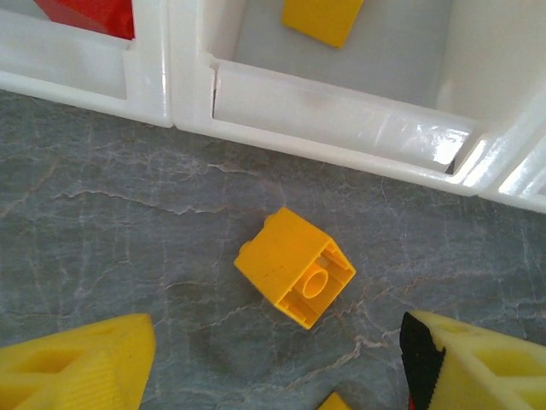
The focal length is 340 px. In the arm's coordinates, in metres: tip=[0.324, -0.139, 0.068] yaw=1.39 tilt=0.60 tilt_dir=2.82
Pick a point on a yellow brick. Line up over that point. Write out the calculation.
Yellow brick: pixel (327, 20)
Spot straight below the gripper: (263, 302)
Offset right in the picture ≈ 0.028 m
Offset up in the picture ≈ 0.121 m
Picture right, in the arm's axes = (cos(yaw), sin(yaw)) = (cos(1.39), sin(1.39)) = (0.180, 0.984)
Picture up, in the arm's axes = (-sin(yaw), cos(yaw)) = (-0.984, 0.180)
Move = offset right × picture right + offset up × picture up = 0.028 × (0.180, 0.984) + 0.121 × (-0.984, 0.180) = (-0.114, 0.049) m
Goal = tip + move = (0.324, -0.139) + (-0.114, 0.049) = (0.210, -0.090) m
Length of the move = √((-0.114)² + 0.049²) = 0.124 m
Lined up to begin with (within 0.02 m)? 0.124 ≥ 0.02, so no
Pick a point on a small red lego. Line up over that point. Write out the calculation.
Small red lego: pixel (101, 16)
Spot straight below the gripper: (263, 302)
Offset right in the picture ≈ -0.062 m
Offset up in the picture ≈ 0.111 m
Picture right, in the arm's axes = (cos(yaw), sin(yaw)) = (cos(1.39), sin(1.39)) = (0.180, 0.984)
Picture up, in the arm's axes = (-sin(yaw), cos(yaw)) = (-0.984, 0.180)
Move = offset right × picture right + offset up × picture up = -0.062 × (0.180, 0.984) + 0.111 × (-0.984, 0.180) = (-0.120, -0.041) m
Goal = tip + move = (0.324, -0.139) + (-0.120, -0.041) = (0.204, -0.180) m
Length of the move = √((-0.120)² + (-0.041)²) = 0.127 m
Lined up to begin with (within 0.02 m)? 0.127 ≥ 0.02, so no
